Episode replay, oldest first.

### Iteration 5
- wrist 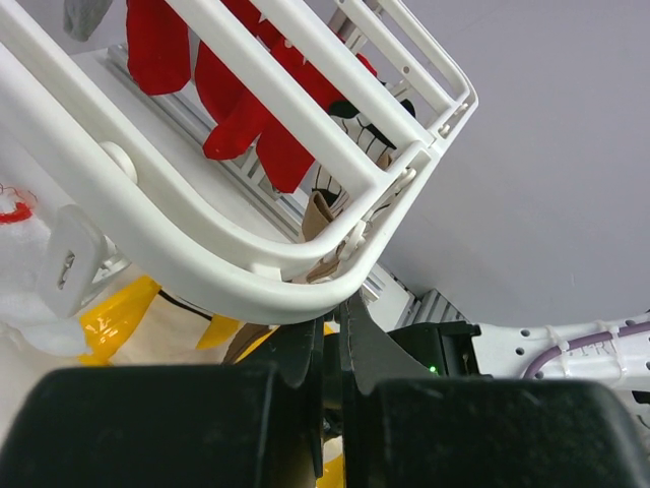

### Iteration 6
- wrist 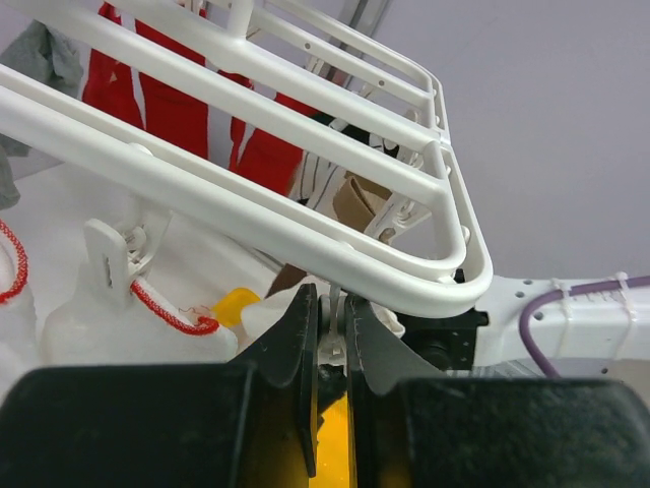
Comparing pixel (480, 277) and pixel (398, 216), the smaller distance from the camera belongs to pixel (480, 277).
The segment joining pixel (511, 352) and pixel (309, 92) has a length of 9.8 in.
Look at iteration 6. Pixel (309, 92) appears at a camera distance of 9.9 in.
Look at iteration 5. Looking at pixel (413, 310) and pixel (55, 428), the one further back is pixel (413, 310).
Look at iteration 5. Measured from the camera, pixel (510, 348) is 13.2 in away.
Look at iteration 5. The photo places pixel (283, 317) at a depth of 4.1 in.
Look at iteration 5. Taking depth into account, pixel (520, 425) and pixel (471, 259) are 29.5 in apart.
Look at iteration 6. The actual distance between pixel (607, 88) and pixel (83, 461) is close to 25.1 in.
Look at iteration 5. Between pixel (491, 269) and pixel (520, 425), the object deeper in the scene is pixel (491, 269).
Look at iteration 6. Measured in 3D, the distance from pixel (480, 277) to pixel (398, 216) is 3.1 in.
